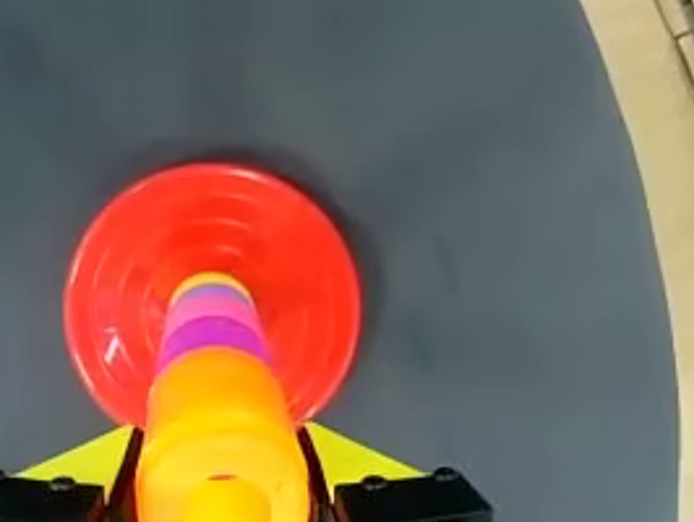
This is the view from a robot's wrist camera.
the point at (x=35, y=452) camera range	29 centimetres
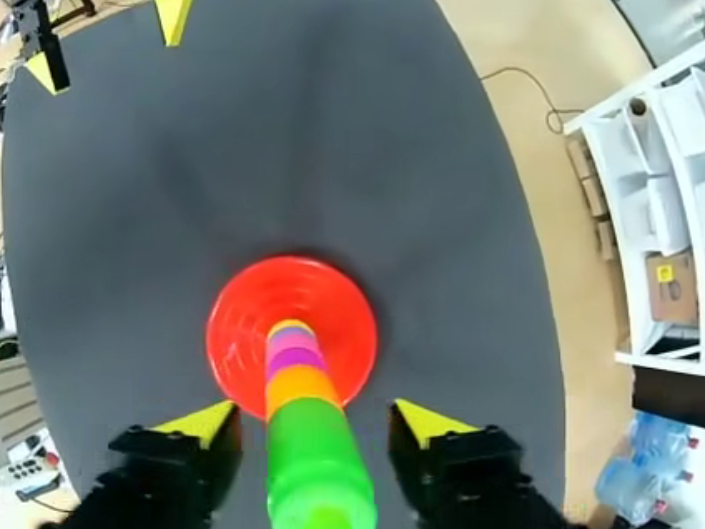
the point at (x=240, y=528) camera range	32 centimetres
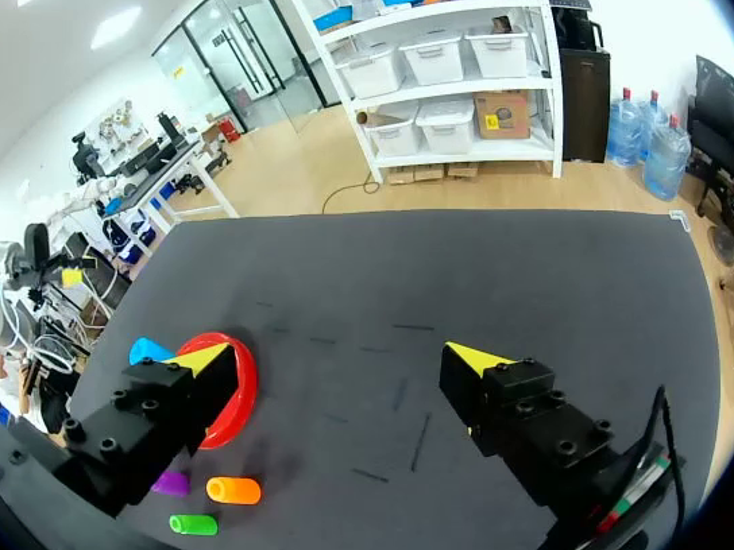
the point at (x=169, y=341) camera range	42 centimetres
